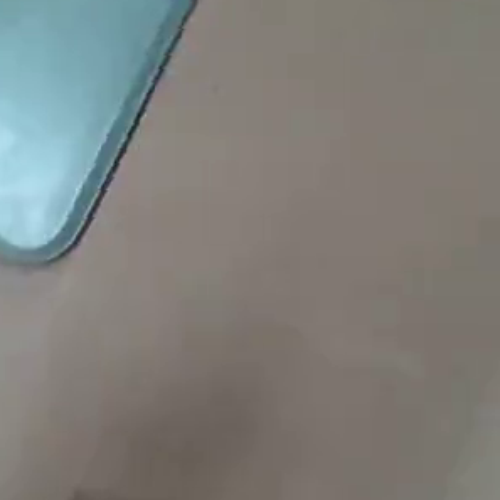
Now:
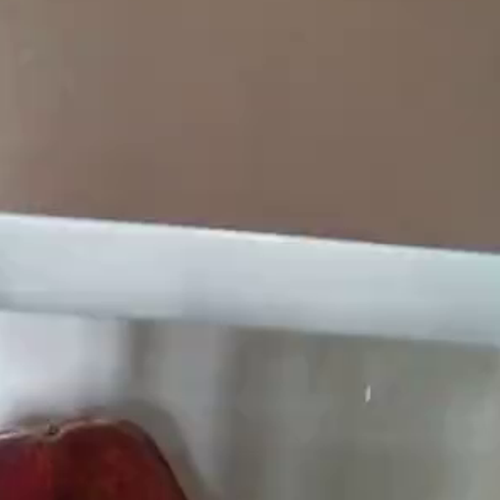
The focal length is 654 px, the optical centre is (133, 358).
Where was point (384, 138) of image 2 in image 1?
out of view
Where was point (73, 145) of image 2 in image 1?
out of view
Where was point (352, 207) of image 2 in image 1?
out of view
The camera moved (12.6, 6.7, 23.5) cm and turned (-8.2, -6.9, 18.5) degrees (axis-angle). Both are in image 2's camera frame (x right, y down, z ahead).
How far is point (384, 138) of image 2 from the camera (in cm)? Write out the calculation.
Match in image 1: out of view, so can't triangulate
Depth by eye ~ 18.3 cm
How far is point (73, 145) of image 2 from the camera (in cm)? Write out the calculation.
Match in image 1: out of view, so can't triangulate
Depth by eye ~ 18.0 cm
